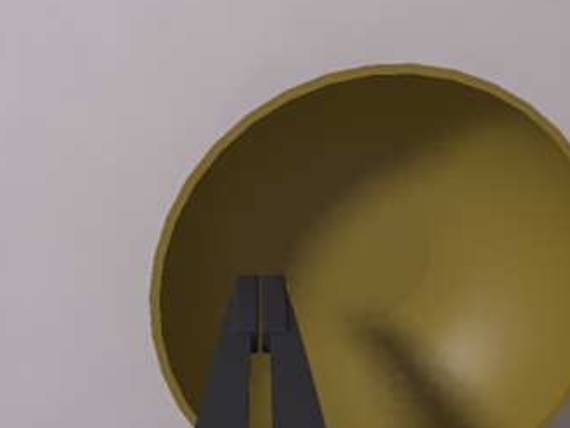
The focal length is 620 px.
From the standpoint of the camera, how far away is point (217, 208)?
21.7 centimetres

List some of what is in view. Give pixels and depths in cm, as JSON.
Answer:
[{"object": "bowl", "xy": [395, 271], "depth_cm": 24.8}]

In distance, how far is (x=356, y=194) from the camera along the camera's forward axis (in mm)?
237

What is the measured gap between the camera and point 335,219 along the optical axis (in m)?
0.239

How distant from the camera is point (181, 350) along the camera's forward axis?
210 millimetres
